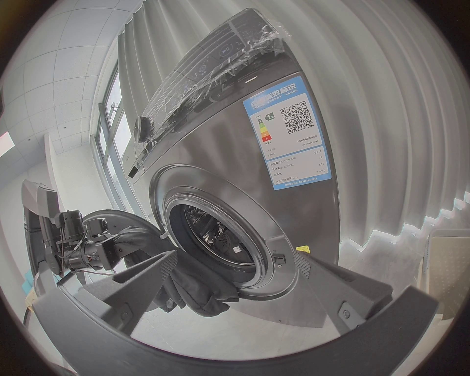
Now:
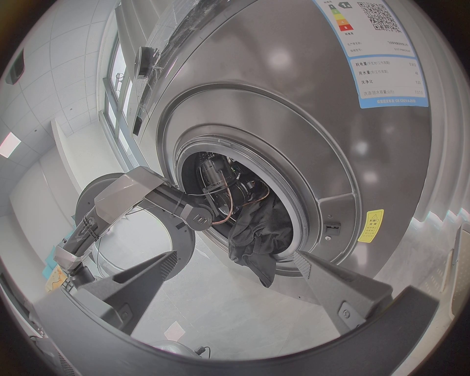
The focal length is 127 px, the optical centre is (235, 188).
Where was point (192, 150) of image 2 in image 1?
[177, 202]
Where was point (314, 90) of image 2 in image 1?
[247, 179]
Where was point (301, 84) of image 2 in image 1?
[240, 174]
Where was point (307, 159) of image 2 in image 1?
[250, 215]
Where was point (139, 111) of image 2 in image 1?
[137, 164]
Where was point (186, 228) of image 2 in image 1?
hidden
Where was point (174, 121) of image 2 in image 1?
[164, 178]
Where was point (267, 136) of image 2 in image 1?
[225, 200]
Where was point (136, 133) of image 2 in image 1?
[130, 176]
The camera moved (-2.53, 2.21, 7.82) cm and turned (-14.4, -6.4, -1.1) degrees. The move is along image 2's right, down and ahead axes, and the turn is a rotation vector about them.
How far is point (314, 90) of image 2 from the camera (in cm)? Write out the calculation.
In image 1: (247, 179)
Lens distortion: too large to triangulate
Depth ≈ 7.0 cm
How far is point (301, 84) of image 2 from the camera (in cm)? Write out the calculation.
In image 1: (240, 174)
Lens distortion: too large to triangulate
Depth ≈ 7.2 cm
